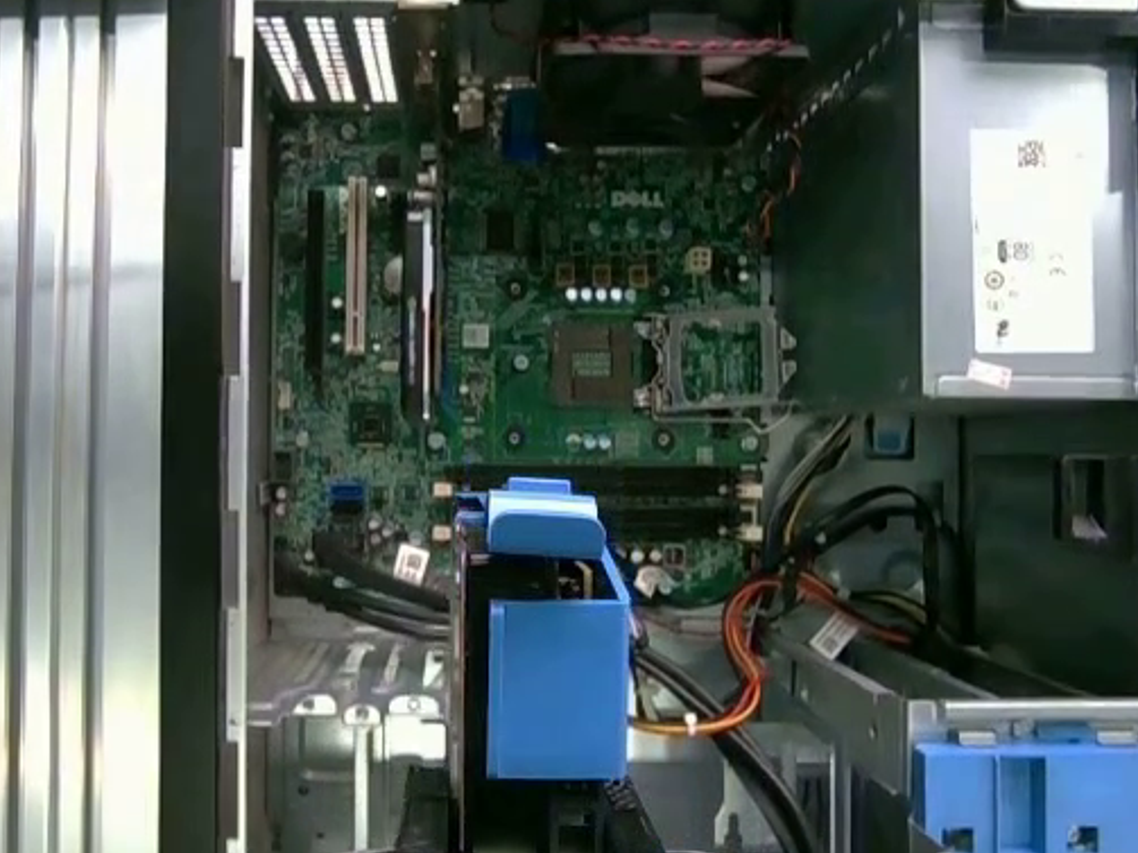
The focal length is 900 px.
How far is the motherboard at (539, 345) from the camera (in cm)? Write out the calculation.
True size ≈ 24.5 cm
Edges: (277, 338), (779, 353)
Size in pixels = √((779 - 277)² + (353 - 338)²) = 502 px
Distance from the camera = focal length × true size / size in pixels = 900 × 24.5 / 502 = 43.9 cm
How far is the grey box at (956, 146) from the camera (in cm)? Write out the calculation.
True size ≈ 14.0 cm
Edges: (952, 3), (964, 399)
Size in pixels = √((964 - 952)² + (399 - 3)²) = 396 px
Distance from the camera = focal length × true size / size in pixels = 900 × 14.0 / 396 = 31.8 cm
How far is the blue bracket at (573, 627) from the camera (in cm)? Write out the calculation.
True size ≈ 2.0 cm
Edges: (490, 634), (630, 623)
Size in pixels = √((630 - 490)² + (634 - 623)²) = 140 px
Distance from the camera = focal length × true size / size in pixels = 900 × 2.0 / 140 = 12.9 cm
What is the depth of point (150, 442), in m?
0.46
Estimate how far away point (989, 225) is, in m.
0.31
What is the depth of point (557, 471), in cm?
44.2
